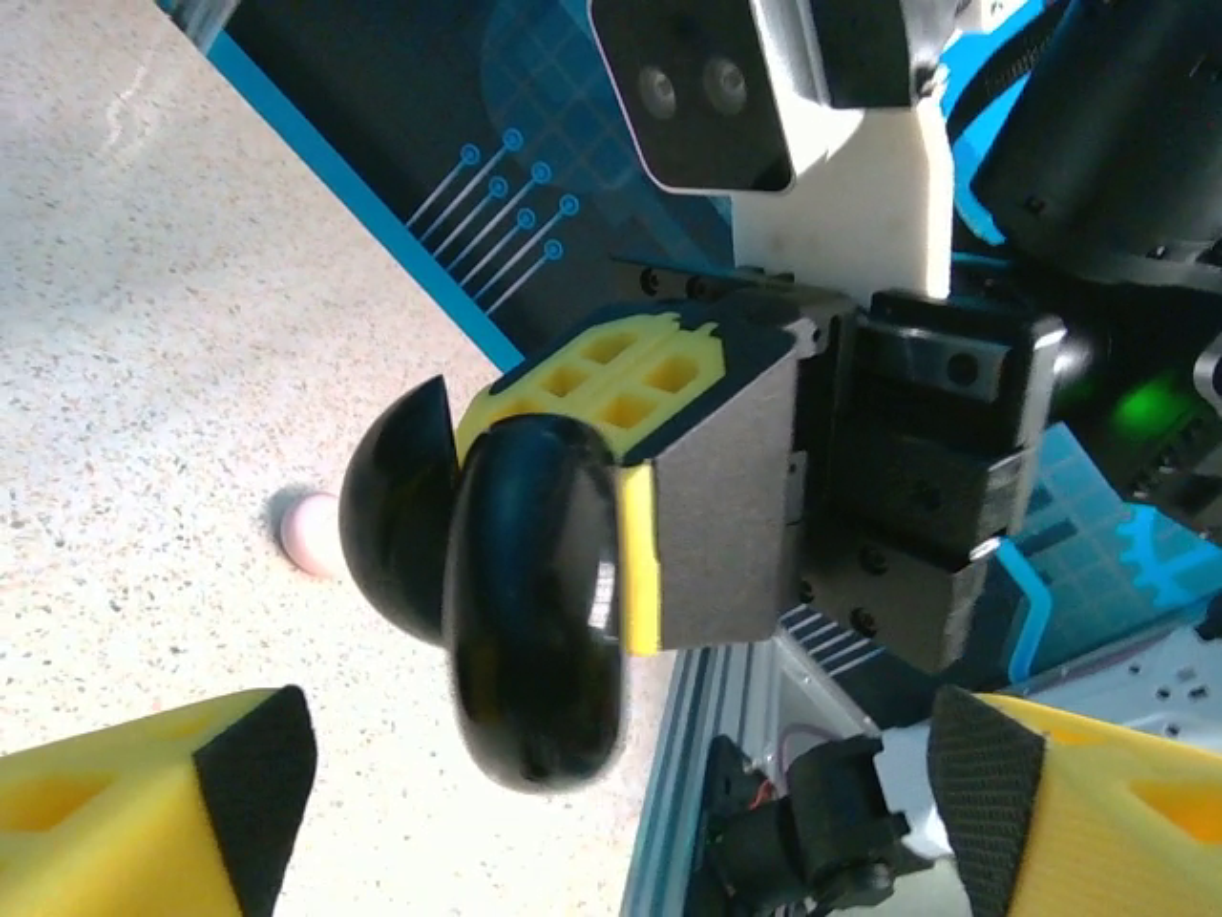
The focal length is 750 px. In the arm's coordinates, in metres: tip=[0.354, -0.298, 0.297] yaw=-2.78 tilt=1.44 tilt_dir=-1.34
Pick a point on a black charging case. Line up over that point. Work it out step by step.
Black charging case: at (535, 612)
Going straight down, the gripper lands at: (578, 754)
Error right in the picture ≈ -0.015 m
Error up in the picture ≈ 0.010 m
Picture right, in the arm's axes = (cos(yaw), sin(yaw)) = (cos(-2.78), sin(-2.78)) = (-0.935, -0.354)
Picture up, in the arm's axes = (-sin(yaw), cos(yaw)) = (0.354, -0.935)
Move = error right × picture right + error up × picture up = -0.015 × (-0.935, -0.354) + 0.010 × (0.354, -0.935) = (0.018, -0.004) m
Target = tip + move = (0.354, -0.298) + (0.018, -0.004) = (0.372, -0.302) m
Distance to move = √(0.018² + (-0.004)²) = 0.018 m
Lined up before moving (within 0.02 m)? 0.018 < 0.02, so yes
